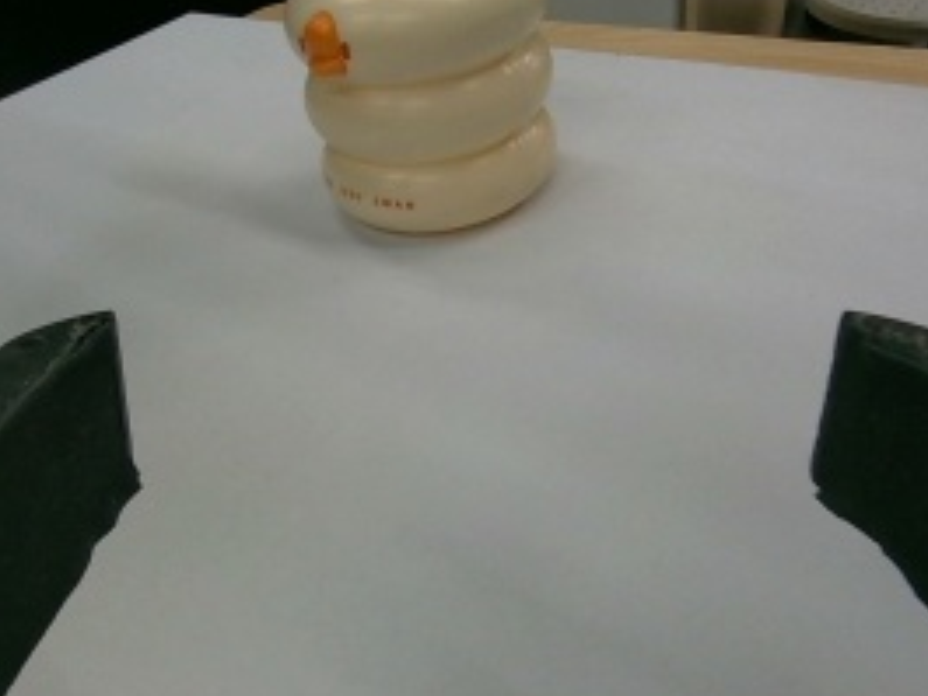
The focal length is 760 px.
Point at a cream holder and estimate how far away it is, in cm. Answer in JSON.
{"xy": [414, 8], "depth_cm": 25.8}
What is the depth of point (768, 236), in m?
0.279
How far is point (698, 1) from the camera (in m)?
1.405
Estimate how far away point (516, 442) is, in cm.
22.1
